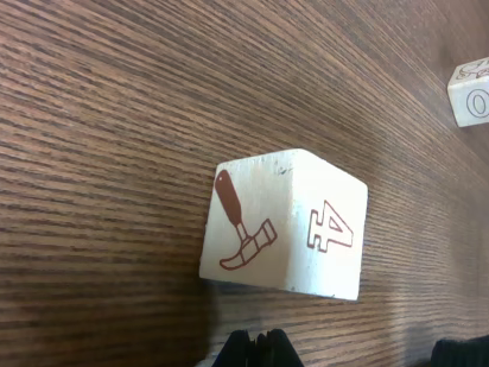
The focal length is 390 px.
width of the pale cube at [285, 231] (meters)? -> Somewhere near 0.039 meters.
